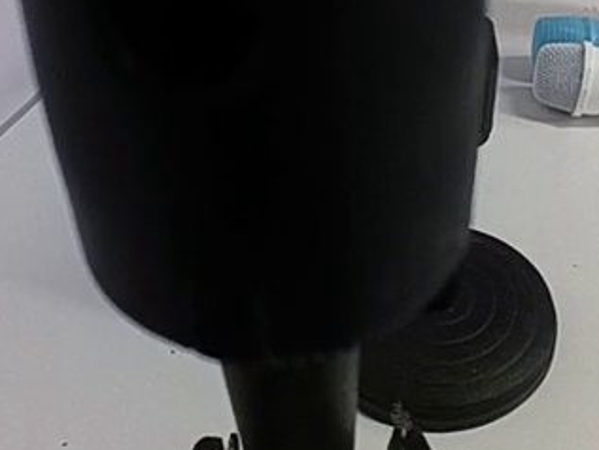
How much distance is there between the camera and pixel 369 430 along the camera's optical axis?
0.257 metres

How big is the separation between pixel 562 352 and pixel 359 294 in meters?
0.258

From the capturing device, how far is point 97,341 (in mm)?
299

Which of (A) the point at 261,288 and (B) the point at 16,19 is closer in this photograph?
(A) the point at 261,288

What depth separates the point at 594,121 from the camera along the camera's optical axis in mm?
392

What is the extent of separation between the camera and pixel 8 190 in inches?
15.34

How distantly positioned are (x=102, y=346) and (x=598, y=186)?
0.928 ft

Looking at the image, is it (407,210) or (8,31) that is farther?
(8,31)

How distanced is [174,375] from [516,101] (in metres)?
0.288

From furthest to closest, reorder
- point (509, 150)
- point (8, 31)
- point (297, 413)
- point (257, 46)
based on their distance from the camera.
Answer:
point (8, 31) → point (509, 150) → point (297, 413) → point (257, 46)

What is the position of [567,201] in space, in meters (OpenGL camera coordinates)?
(0.150, 0.010, -0.341)

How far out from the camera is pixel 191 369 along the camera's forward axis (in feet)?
0.932

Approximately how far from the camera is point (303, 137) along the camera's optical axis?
0.039 m

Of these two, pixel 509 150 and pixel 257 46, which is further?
pixel 509 150

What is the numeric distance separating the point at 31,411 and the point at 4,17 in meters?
0.326

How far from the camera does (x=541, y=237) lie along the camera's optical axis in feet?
1.060

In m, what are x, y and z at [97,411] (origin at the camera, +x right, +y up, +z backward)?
(-0.089, -0.084, -0.270)

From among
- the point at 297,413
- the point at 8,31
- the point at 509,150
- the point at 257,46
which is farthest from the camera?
the point at 8,31

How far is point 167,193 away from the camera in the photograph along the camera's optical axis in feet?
0.137

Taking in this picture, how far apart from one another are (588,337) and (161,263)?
27.5 cm

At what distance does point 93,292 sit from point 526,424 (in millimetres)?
217

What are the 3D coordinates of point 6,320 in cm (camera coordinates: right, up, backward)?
(-15.1, -5.3, -31.0)

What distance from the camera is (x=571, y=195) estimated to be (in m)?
0.344
